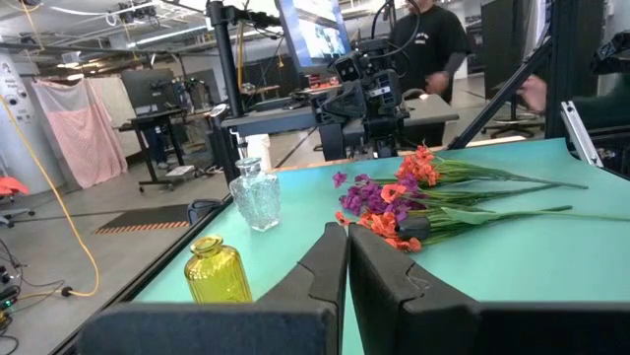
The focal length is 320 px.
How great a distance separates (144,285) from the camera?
0.462m

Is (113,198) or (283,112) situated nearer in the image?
(283,112)

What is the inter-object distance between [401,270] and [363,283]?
0.043 ft

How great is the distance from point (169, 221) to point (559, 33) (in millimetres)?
3367

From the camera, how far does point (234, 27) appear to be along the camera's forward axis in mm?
1145

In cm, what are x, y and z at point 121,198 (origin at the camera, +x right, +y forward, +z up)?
(-269.7, 434.7, -24.8)

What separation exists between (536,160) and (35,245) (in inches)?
169.95

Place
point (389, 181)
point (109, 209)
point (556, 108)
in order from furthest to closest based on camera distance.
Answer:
point (109, 209) → point (556, 108) → point (389, 181)

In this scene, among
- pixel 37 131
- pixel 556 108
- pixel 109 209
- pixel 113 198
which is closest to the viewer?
pixel 556 108

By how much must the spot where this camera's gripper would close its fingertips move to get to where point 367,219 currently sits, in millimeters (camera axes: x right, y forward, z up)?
(67, 386, -41)

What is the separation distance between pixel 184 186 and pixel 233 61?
3.530 meters

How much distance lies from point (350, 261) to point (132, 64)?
21.862 ft

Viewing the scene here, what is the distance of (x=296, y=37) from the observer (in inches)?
40.79

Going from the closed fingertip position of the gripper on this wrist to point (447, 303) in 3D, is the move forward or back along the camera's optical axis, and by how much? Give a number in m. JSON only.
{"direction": "back", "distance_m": 0.053}

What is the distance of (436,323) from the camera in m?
0.043

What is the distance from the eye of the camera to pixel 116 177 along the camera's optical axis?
5.544 m

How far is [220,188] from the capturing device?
3.893 metres

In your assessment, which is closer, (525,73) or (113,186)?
(525,73)

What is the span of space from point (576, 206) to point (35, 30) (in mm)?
6526

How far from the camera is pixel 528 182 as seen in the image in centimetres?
55.3

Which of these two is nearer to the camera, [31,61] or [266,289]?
[266,289]

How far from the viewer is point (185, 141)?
530.6cm

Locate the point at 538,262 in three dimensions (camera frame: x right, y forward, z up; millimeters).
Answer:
(252, 360, -94)

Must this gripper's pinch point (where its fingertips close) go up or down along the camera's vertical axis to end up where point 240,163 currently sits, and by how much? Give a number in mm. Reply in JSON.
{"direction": "up", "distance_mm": 50}

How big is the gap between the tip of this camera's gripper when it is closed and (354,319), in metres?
0.260

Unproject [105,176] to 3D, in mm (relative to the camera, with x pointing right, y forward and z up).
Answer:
(-3580, 5336, 78)

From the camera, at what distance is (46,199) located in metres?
4.917
